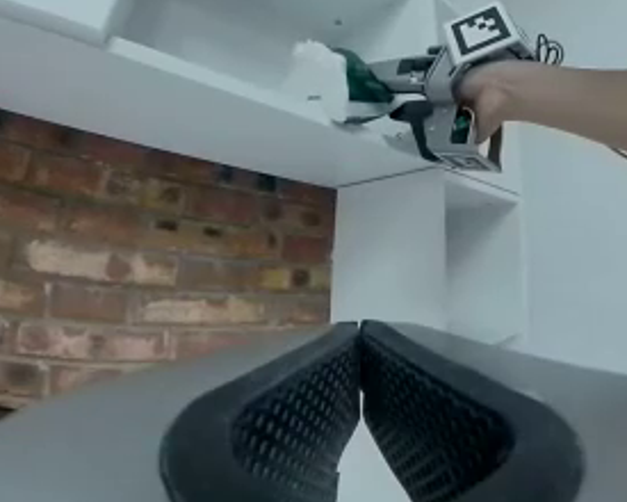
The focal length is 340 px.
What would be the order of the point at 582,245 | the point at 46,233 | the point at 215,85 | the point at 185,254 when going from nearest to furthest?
the point at 215,85
the point at 46,233
the point at 185,254
the point at 582,245

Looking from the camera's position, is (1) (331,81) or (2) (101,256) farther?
(2) (101,256)

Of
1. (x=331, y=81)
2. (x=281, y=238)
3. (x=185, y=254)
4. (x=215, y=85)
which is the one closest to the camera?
(x=215, y=85)

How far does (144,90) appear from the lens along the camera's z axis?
27.8 cm

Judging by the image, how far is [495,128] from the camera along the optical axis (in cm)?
29.3

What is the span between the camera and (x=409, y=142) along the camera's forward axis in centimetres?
40.9

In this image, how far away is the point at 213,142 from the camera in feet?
1.38

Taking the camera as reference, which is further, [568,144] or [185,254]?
[568,144]

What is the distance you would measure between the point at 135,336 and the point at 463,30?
60.0cm

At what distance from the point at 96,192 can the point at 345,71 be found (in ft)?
1.33

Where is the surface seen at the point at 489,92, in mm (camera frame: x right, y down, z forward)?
(159, -138, 261)

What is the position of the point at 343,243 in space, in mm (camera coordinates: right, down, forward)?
(51, -13, 602)

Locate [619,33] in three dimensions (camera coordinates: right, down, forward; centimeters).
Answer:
(85.9, -56.3, 60.7)

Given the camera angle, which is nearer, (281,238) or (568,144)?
(281,238)

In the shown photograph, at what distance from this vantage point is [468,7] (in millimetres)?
665

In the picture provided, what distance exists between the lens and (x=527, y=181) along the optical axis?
34.76 inches

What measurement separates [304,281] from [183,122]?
16.15 inches

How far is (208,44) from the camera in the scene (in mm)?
489

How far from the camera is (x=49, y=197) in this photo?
439 mm

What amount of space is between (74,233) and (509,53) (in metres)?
0.59

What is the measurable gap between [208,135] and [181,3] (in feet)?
0.92

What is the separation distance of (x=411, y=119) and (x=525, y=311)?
1.495ft

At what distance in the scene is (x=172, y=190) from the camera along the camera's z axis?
1.773 feet
